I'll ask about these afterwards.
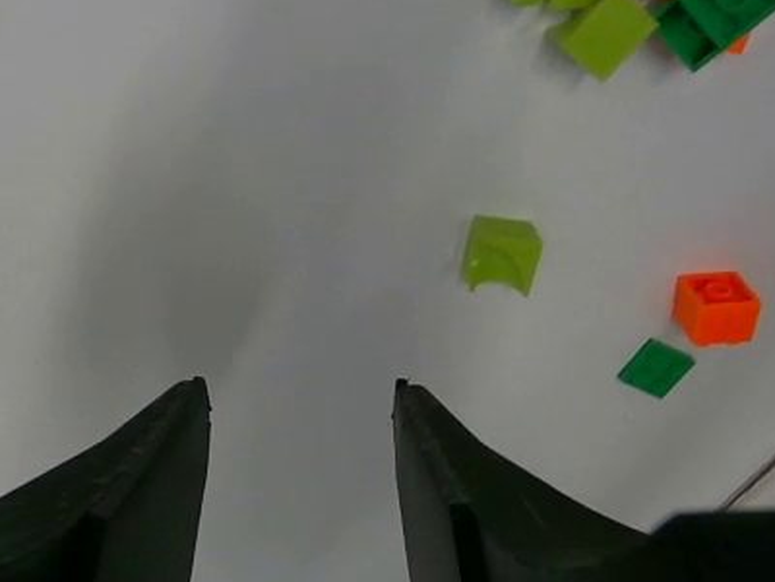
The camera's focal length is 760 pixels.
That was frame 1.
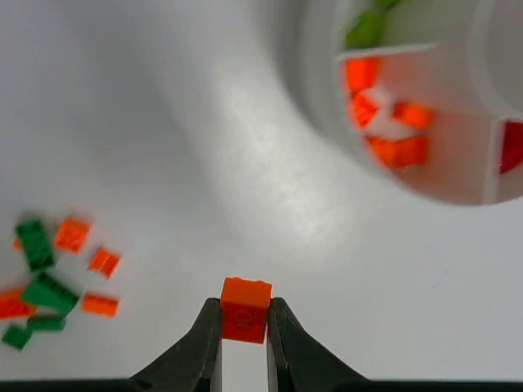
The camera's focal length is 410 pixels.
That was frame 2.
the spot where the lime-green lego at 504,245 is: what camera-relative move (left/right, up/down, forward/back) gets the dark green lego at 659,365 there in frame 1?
5.3cm to the left, then 3.3cm up, then 3.1cm back.
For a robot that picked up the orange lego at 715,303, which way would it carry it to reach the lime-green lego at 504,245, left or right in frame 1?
Left.
